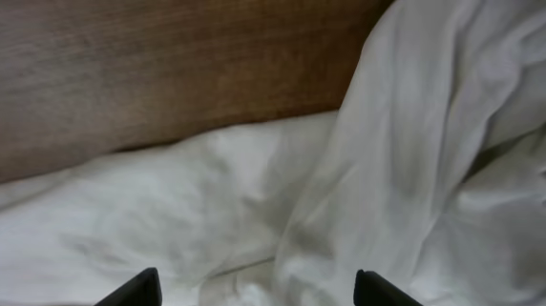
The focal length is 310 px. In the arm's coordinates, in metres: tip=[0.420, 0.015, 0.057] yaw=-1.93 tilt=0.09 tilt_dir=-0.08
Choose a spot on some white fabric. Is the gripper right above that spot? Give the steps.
White fabric: at (270, 206)
Spot straight below the gripper: (268, 196)
Error right in the picture ≈ 0.001 m
Error up in the picture ≈ -0.005 m
Picture right, in the arm's axes = (cos(yaw), sin(yaw)) = (cos(-1.93), sin(-1.93)) = (-0.352, -0.936)
Picture up, in the arm's axes = (-sin(yaw), cos(yaw)) = (0.936, -0.352)
Move = error right × picture right + error up × picture up = 0.001 × (-0.352, -0.936) + (-0.005) × (0.936, -0.352) = (-0.005, 0.001) m
New position = tip + move = (0.420, 0.015) + (-0.005, 0.001) = (0.415, 0.016) m
Length of the move = √((-0.005)² + 0.001²) = 0.005 m
Lined up (within 0.02 m)? 0.005 < 0.02, so yes
